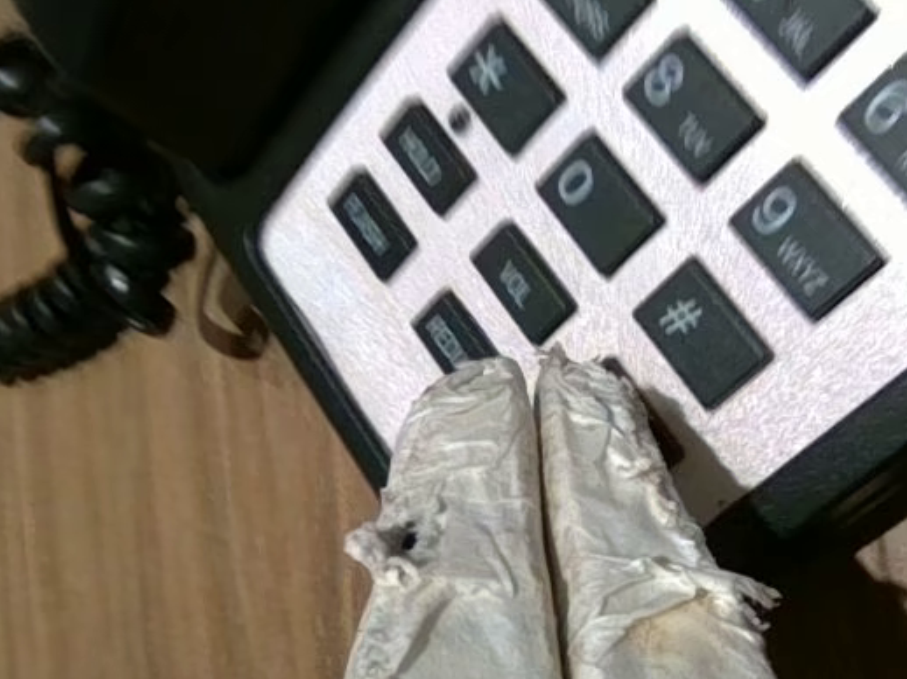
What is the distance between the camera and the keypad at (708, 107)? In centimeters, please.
Around 12.4 centimeters

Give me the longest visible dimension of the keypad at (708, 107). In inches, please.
Around 0.6 inches

